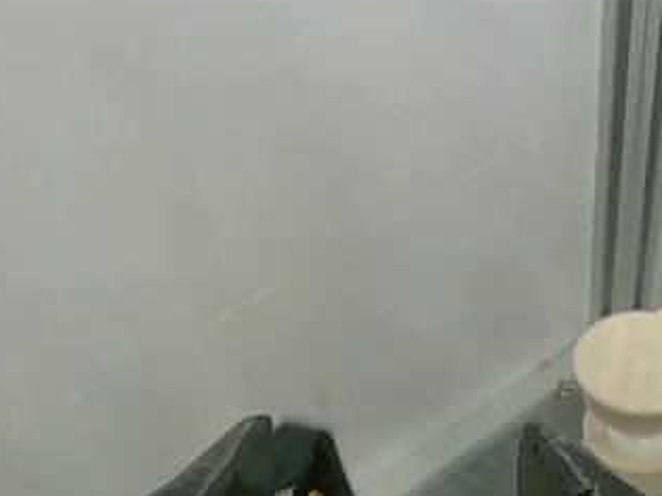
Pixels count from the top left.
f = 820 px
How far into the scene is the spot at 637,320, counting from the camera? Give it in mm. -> 295 mm.
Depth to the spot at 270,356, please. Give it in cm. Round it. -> 42 cm from the camera.
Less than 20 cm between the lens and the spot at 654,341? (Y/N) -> N.
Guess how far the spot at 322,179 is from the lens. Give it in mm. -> Its depth is about 382 mm.
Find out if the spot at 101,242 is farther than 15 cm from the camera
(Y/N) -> Y.
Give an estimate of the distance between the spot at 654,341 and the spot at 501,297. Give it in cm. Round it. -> Roughly 21 cm.
